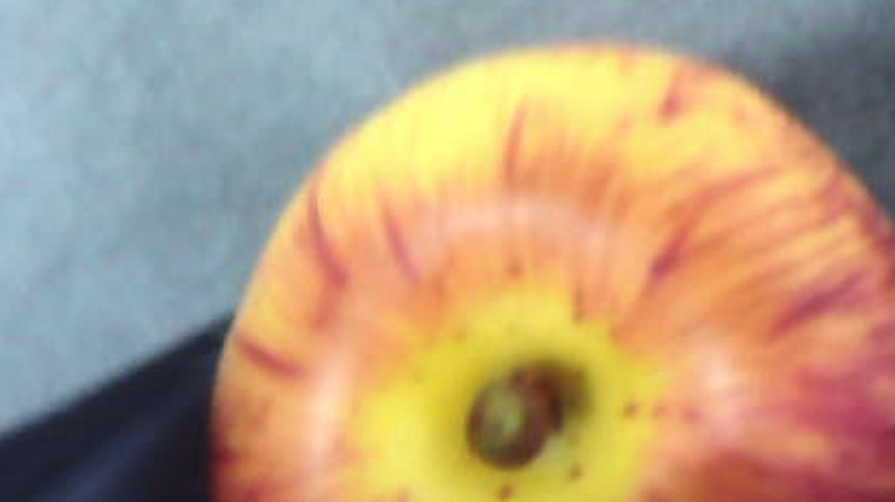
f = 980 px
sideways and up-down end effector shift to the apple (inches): left 0.0; up 1.3
